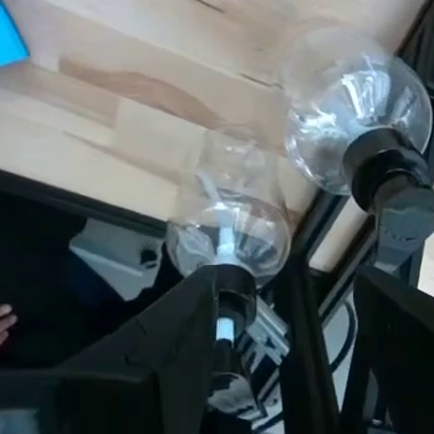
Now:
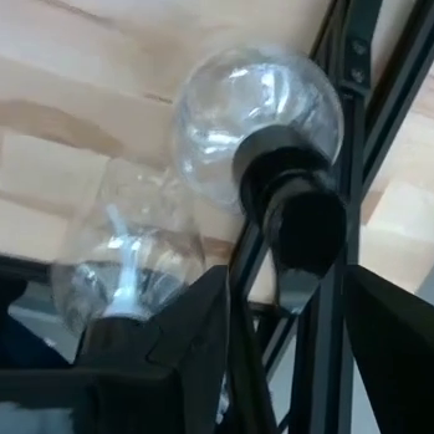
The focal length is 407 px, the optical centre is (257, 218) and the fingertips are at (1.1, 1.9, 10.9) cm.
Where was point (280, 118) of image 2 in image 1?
[386, 121]
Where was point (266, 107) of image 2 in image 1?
[374, 110]
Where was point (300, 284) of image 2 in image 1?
[391, 256]
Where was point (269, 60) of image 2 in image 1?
[374, 67]
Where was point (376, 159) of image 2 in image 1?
out of view
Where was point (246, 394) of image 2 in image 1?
[305, 340]
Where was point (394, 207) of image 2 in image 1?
out of view
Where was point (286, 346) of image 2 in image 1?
[344, 299]
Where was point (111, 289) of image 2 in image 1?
[215, 243]
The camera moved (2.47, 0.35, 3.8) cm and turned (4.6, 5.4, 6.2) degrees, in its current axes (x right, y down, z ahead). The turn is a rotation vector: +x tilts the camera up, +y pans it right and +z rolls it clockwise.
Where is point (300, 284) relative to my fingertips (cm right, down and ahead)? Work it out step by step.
Match in image 1: (391, 256)
Lens distortion: small
With the camera's turn undone = (391, 256) rotated by (-4.6, -5.4, -6.2) degrees = (356, 275)
Disparity in x = 356 - 300 = 56 px
Pixels from centre = 356 - 257 = 99 px
Depth = (focal length * move right - pixels from centre * move ahead) / disparity = (407 * 2.47 - 99 * 3.8) / 56 = (1005.29 - 376.2) / 56 = 629.09 / 56 = 11.2 cm
Right of the camera = (x - centre x) * depth / focal length = (300 - 257) * 11.2 / 407 = 1.2 cm
Down from the camera = (y - centre y) * depth / focal length = (284 - 218) * 11.2 / 407 = 1.8 cm
Offset = (right, down, depth) - fingertips = (1.2, 1.8, 11.2) - (1.1, 1.9, 10.9) = (0.1, -0.1, 0.3) cm
Is that point where the fingertips would close? yes
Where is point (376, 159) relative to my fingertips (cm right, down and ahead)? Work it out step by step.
Match in image 1: out of view, so can't triangulate
Depth ~ 29.1 cm
Right of the camera = (x - centre x) * depth / focal length = (376 - 257) * 29.1 / 407 = 8.5 cm
Down from the camera = (y - centre y) * depth / focal length = (159 - 218) * 29.1 / 407 = -4.2 cm
Offset = (right, down, depth) - fingertips = (8.5, -4.2, 29.1) - (1.1, 1.9, 10.9) = (7.4, -6.1, 18.2) cm
Is that point where the fingertips would close? no
